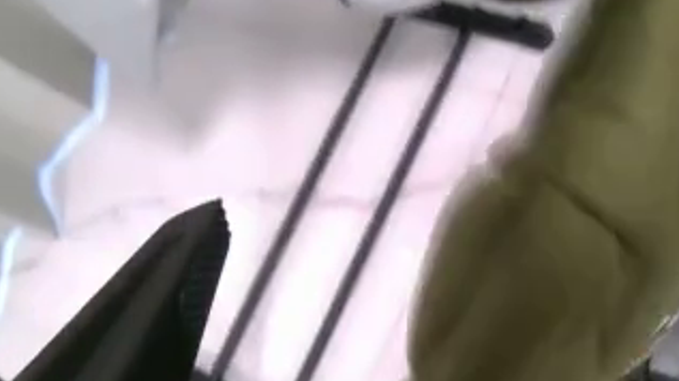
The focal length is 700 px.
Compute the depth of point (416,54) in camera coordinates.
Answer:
I'd say 1190 millimeters.
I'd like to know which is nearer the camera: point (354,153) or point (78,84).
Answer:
Point (354,153), by the look of it.
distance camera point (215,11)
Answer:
1390 millimeters from the camera.
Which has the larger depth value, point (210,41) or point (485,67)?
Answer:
I'd go with point (210,41).
